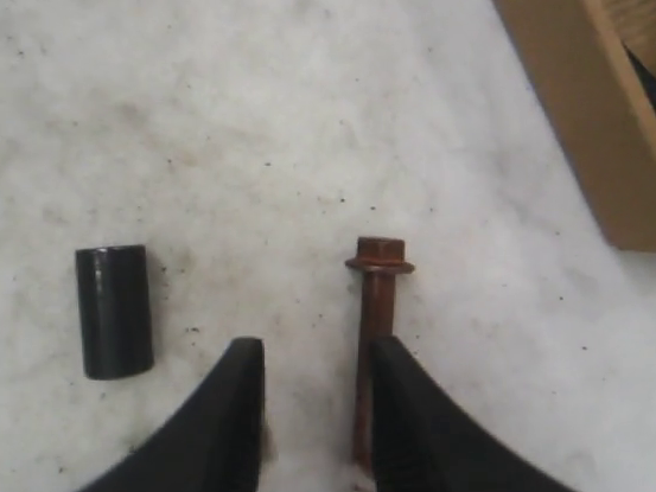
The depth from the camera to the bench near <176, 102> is 16.6 cm.
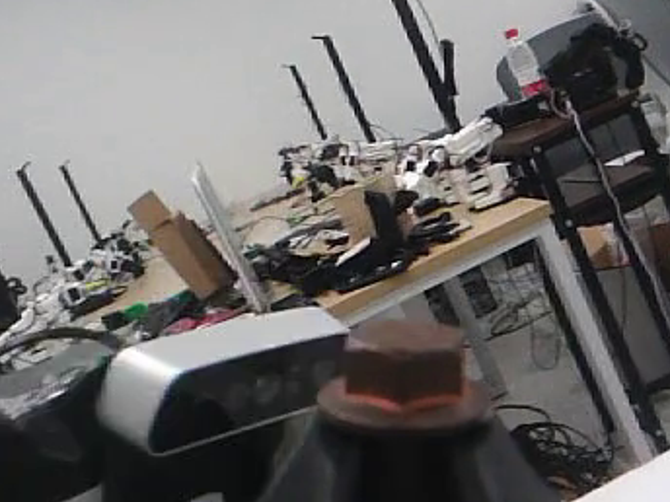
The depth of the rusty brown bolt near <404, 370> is 10.6 cm.
